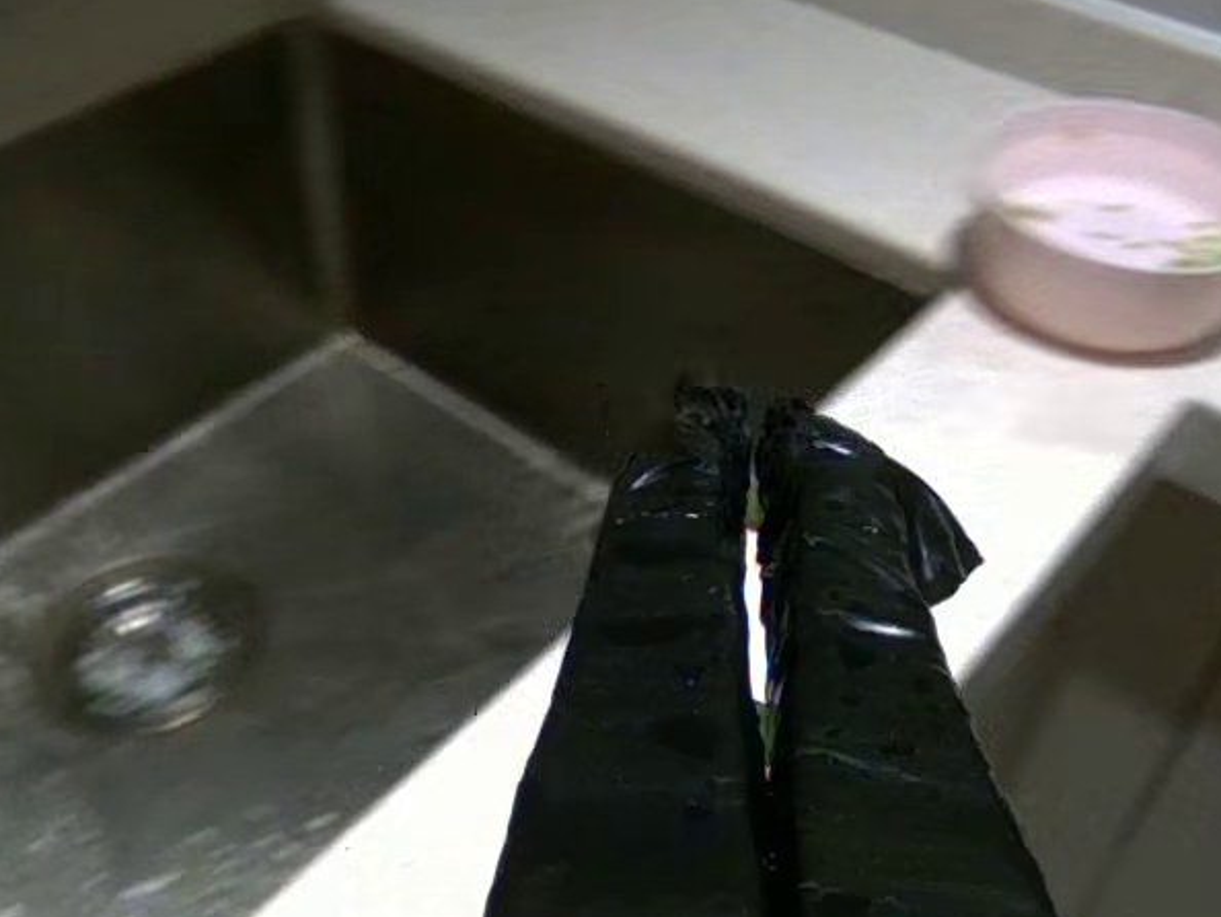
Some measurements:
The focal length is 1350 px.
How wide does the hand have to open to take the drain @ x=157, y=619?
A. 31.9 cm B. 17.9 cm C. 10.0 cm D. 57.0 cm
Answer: C
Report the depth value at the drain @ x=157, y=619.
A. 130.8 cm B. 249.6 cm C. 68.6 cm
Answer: C
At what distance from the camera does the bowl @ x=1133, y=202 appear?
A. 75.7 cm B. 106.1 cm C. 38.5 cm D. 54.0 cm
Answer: D
